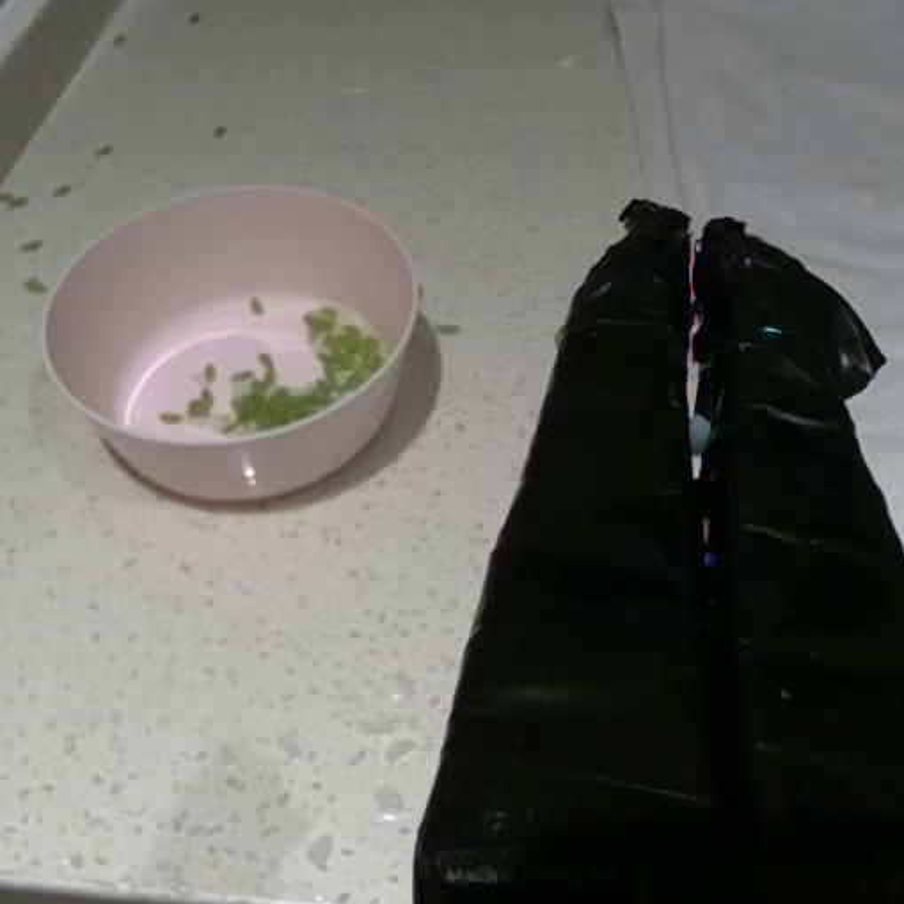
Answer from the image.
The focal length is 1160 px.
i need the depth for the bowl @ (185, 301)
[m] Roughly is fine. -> 0.42 meters
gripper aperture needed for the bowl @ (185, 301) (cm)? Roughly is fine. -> 12 centimeters
